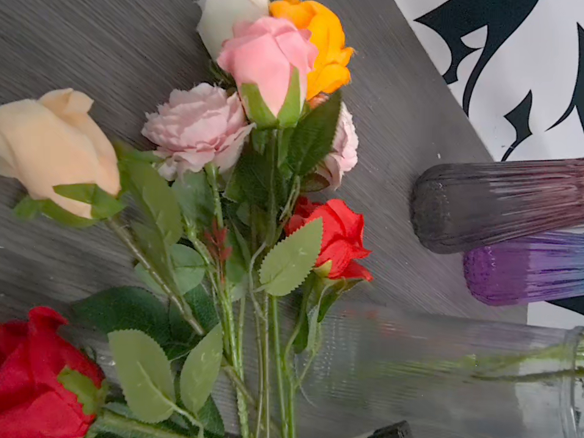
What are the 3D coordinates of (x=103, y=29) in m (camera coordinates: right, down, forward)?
(-0.111, -0.105, 0.259)

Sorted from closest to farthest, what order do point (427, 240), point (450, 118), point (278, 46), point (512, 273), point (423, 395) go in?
point (278, 46)
point (423, 395)
point (427, 240)
point (512, 273)
point (450, 118)

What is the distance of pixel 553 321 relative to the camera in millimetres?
762

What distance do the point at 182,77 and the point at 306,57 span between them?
90 mm

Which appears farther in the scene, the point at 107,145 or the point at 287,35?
the point at 287,35

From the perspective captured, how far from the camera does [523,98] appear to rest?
2.026ft

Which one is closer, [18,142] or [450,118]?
[18,142]

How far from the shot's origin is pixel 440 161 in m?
0.549

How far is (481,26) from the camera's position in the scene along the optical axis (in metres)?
0.541

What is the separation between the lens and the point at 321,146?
26.6 cm

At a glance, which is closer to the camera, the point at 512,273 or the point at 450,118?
the point at 512,273

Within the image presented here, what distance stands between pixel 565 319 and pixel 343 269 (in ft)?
2.200

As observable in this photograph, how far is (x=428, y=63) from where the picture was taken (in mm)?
547

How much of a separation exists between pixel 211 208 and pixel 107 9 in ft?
0.413

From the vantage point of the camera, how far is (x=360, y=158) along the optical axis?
42.4 centimetres

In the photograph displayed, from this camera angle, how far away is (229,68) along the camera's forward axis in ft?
0.805

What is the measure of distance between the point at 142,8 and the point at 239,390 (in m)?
0.245

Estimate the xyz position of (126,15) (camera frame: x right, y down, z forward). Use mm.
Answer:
(-102, -117, 269)

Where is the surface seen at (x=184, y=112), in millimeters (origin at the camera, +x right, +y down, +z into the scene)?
(-59, -55, 238)

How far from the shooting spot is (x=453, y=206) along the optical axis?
0.445 m

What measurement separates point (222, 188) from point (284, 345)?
12.1cm

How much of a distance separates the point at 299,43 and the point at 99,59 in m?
0.118

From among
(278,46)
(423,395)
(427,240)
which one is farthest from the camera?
(427,240)
